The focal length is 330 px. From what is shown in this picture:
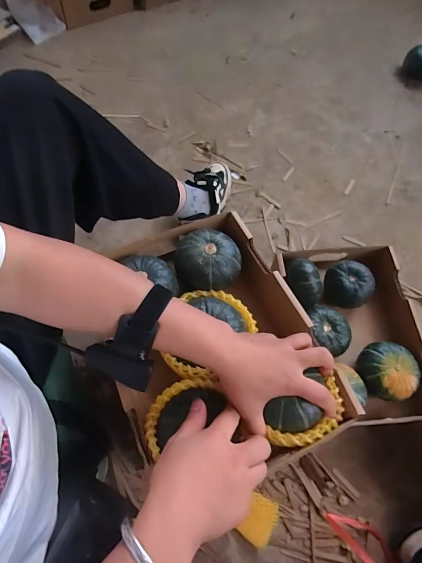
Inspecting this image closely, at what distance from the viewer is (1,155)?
0.38 metres

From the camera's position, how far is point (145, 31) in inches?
38.42

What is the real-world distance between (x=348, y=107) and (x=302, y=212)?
432mm

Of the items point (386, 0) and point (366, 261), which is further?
point (386, 0)

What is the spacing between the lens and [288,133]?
3.037ft

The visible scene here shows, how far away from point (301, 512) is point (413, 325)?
37.0cm

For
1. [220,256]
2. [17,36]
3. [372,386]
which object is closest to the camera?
[220,256]

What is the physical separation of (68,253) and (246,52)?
1058mm

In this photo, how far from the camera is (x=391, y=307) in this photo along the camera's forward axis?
24.12 inches

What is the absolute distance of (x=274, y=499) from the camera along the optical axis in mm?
564

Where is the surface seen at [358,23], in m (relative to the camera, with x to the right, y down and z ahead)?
(0.507, -0.884, 1.150)

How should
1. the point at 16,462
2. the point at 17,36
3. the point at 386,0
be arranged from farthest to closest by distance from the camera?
the point at 386,0, the point at 17,36, the point at 16,462

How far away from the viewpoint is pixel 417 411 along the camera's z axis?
53.6 centimetres

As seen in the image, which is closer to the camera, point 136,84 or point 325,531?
point 325,531

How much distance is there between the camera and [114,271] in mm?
307

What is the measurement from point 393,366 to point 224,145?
0.68m

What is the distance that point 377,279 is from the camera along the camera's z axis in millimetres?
630

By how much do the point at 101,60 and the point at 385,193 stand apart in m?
0.92

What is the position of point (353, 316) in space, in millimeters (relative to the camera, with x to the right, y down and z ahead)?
(275, 68, 651)

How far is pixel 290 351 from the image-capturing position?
0.36 metres

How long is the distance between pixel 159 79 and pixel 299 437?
101.5 centimetres

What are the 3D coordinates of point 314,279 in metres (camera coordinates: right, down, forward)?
(0.178, -0.004, 0.580)

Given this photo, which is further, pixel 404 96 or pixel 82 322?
pixel 404 96
